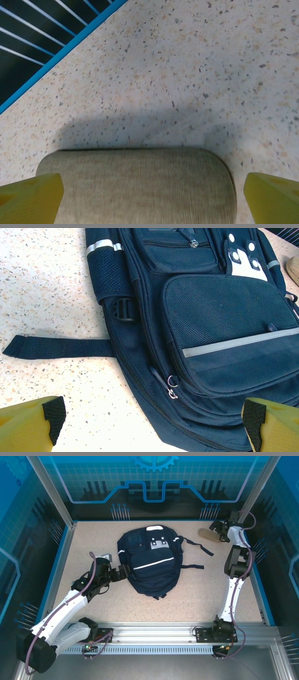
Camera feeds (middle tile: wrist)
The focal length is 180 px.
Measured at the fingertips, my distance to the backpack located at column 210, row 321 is 175 millimeters.
